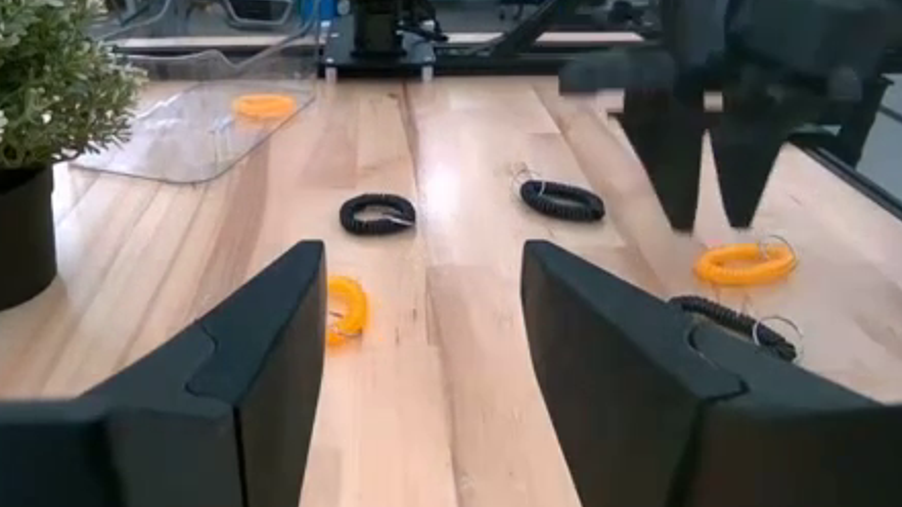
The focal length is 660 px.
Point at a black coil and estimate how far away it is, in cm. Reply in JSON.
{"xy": [387, 203], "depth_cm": 48.8}
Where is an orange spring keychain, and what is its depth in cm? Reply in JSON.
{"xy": [346, 293], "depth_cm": 39.5}
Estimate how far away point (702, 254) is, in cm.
43.3
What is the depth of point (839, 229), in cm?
46.0
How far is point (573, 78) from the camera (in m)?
0.353
